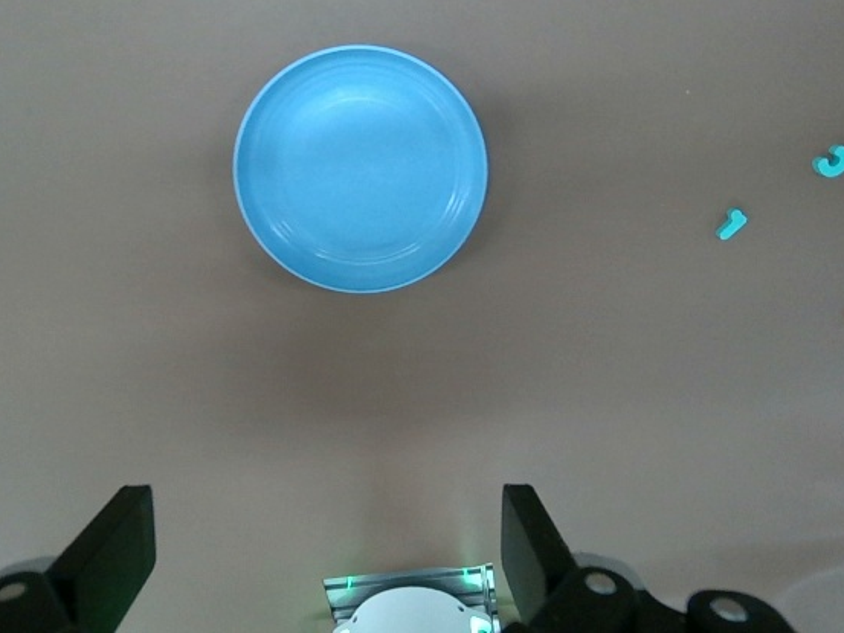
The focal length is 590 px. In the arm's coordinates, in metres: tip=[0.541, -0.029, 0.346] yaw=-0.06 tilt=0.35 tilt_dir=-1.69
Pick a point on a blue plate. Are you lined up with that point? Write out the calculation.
Blue plate: at (359, 160)
Going straight down, the gripper lands at: (360, 167)
Offset right in the picture ≈ -0.001 m
Offset up in the picture ≈ 0.006 m
Picture right, in the arm's axes = (cos(yaw), sin(yaw)) = (cos(-0.06), sin(-0.06)) = (0.998, -0.060)
Picture up, in the arm's axes = (-sin(yaw), cos(yaw)) = (0.060, 0.998)
Move = offset right * picture right + offset up * picture up = -0.001 * (0.998, -0.060) + 0.006 * (0.060, 0.998) = (-0.001, 0.006) m
New position = tip + move = (0.541, -0.029) + (-0.001, 0.006) = (0.540, -0.023) m
Length of the move = sqrt((-0.001)^2 + 0.006^2) = 0.006 m
Lined up (within 0.02 m)? 0.006 < 0.02, so yes
